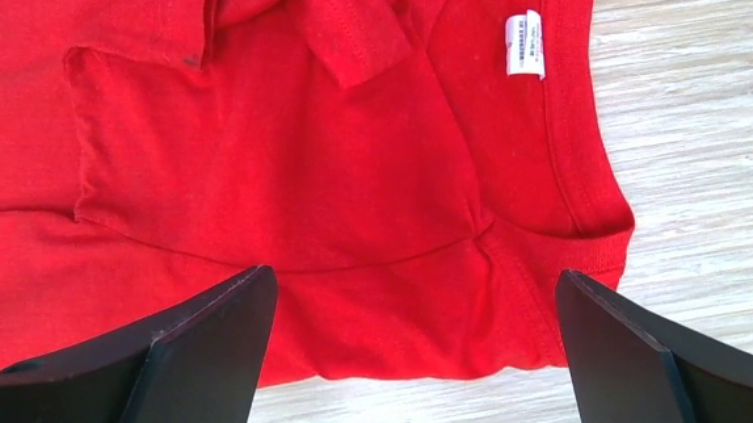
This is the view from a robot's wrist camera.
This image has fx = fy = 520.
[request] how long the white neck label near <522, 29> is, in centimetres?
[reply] 2.5 cm
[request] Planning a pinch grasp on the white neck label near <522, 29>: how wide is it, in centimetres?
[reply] 1.5 cm
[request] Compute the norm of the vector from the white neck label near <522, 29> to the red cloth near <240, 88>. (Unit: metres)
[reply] 0.129 m
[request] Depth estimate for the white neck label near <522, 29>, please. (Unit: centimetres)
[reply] 22.4 cm
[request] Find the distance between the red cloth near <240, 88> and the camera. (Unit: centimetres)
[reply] 23.2 cm
